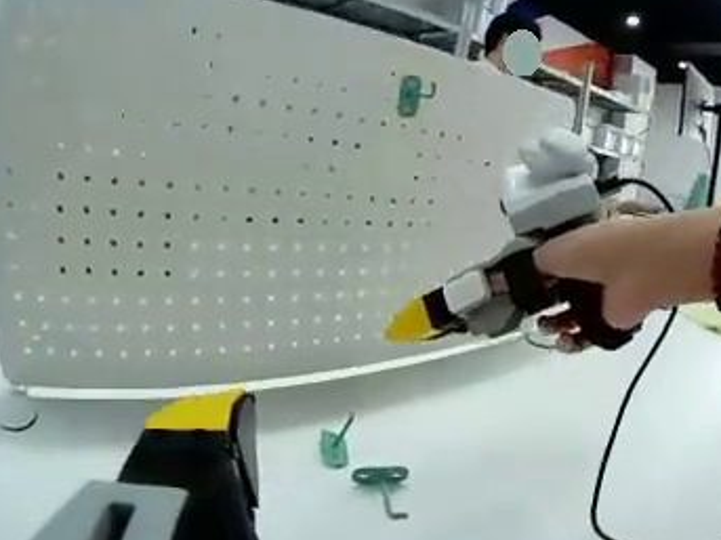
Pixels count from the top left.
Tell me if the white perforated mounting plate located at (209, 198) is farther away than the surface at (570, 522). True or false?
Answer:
True.
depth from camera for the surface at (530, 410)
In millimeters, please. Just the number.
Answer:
451
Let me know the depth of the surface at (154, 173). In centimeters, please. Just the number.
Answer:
34.6
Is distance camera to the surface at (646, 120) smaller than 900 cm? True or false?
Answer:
True.
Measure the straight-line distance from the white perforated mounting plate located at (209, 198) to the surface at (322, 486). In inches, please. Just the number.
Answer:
10.0
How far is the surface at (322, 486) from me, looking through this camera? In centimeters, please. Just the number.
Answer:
33.0
